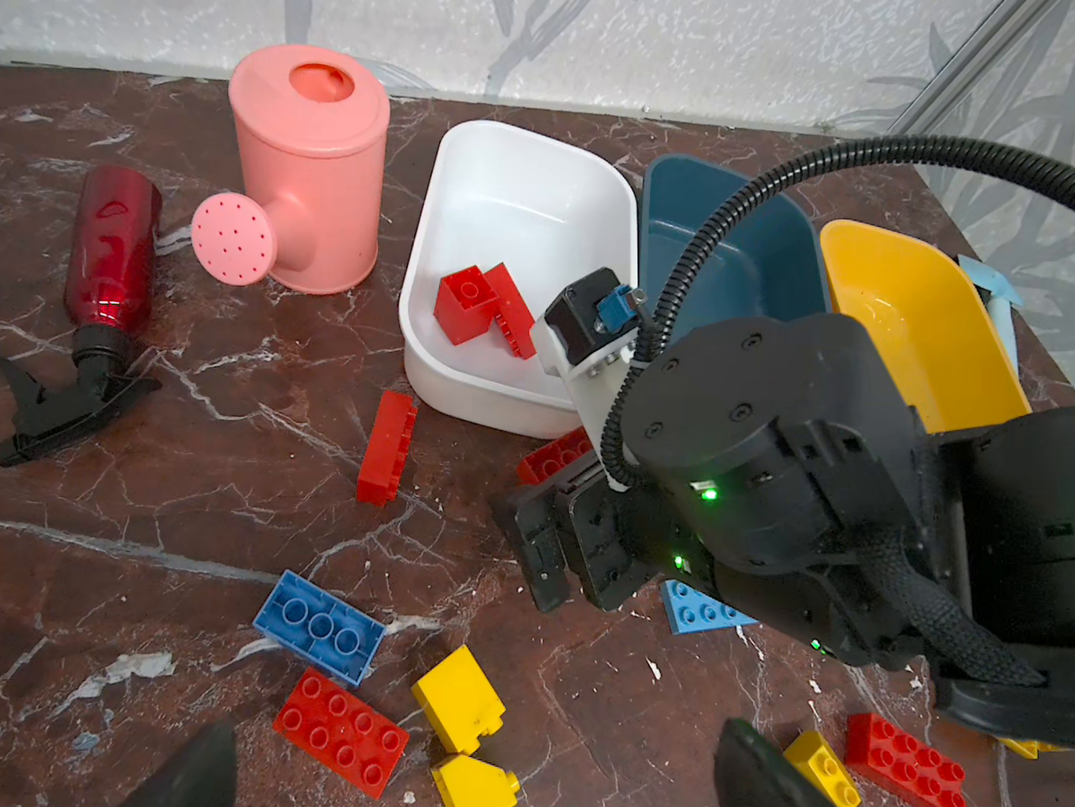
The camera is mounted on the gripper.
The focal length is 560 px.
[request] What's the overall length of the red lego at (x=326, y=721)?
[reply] 6.3 centimeters
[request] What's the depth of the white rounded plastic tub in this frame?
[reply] 50.3 centimeters
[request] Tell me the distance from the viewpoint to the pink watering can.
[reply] 33.6 centimeters
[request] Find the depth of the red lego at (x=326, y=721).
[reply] 28.4 centimeters
